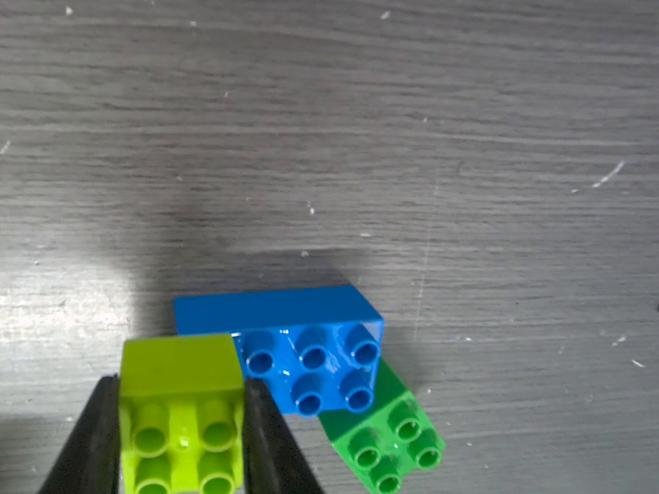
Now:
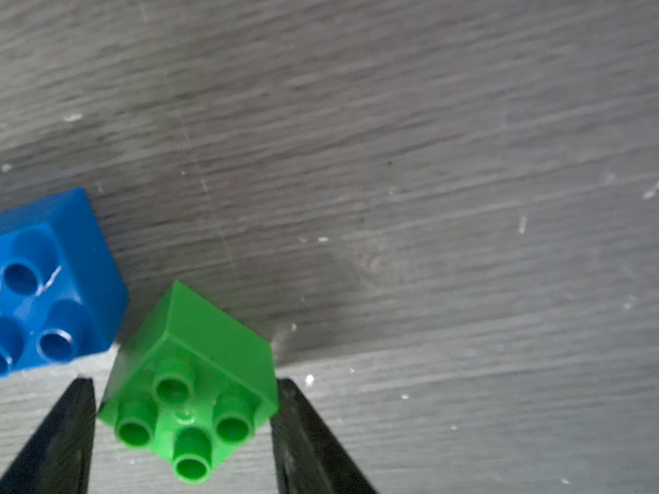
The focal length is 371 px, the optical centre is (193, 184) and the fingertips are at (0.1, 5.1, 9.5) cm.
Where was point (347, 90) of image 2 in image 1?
[514, 260]
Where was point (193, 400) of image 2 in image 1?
[414, 437]
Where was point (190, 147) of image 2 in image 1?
[423, 269]
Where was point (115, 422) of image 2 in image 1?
[357, 449]
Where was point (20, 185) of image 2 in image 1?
[307, 267]
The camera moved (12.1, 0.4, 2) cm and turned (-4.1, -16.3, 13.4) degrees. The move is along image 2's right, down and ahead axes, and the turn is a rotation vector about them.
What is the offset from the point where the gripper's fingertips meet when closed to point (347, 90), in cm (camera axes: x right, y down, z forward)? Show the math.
Same point in image 1: (514, 260)
Lens distortion: small
Corrected for the turn = (514, 260) rotated by (4.1, 16.3, -13.4) degrees = (775, 136)
Disparity in x = 775 - 347 = 428 px
Pixels from centre = 775 - 193 = 582 px
Depth = (focal length * move right - pixels from centre * move ahead) / disparity = (371 * 12.1 - 582 * 2) / 428 = (4489.1 - 1164) / 428 = 3325.1 / 428 = 7.8 cm
Right of the camera = (x - centre x) * depth / focal length = (347 - 193) * 7.8 / 371 = 3.2 cm
Down from the camera = (y - centre y) * depth / focal length = (90 - 184) * 7.8 / 371 = -2.0 cm
Offset = (right, down, depth) - fingertips = (3.2, -2.0, 7.8) - (0.1, 5.1, 9.5) = (3.1, -7.1, -1.7) cm
Would the fingertips close on that exact spot? no
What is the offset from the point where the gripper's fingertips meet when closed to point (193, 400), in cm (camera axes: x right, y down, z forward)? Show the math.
Same point in image 1: (414, 437)
Lens distortion: small
Corrected for the turn = (414, 437) rotated by (4.1, 16.3, -13.4) degrees = (644, 380)
Disparity in x = 644 - 193 = 451 px
Pixels from centre = 644 - 193 = 451 px
Depth = (focal length * move right - pixels from centre * move ahead) / disparity = (371 * 12.1 - 451 * 2) / 451 = (4489.1 - 902) / 451 = 3587.1 / 451 = 8.0 cm
Right of the camera: about 0.0 cm
Down from the camera: about 4.3 cm
Offset = (right, down, depth) - fingertips = (0.0, 4.3, 8.0) - (0.1, 5.1, 9.5) = (-0.1, -0.8, -1.5) cm
Would the fingertips close on that exact spot? maybe
